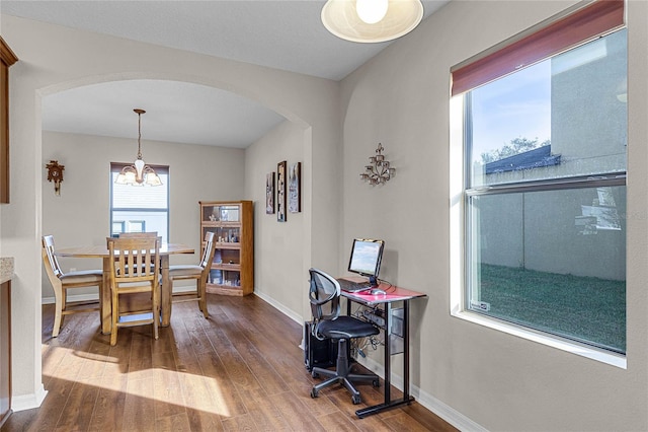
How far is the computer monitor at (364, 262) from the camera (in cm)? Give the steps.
Edges: (379, 239), (371, 284)
Physical span ~ 35.5 cm
Span in the image = sqrt((379 - 371)**2 + (284 - 239)**2) = 46 px
Focal length ~ 360 px
Distance = focal length * physical span / span in the image = 360 * 35.5 / 46 = 277.8 cm
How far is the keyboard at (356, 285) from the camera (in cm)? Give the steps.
Edges: (337, 280), (371, 286)
Physical span ~ 26.1 cm
Span in the image = sqrt((371 - 337)**2 + (286 - 280)**2) = 35 px
Distance = focal length * physical span / span in the image = 360 * 26.1 / 35 = 268.5 cm
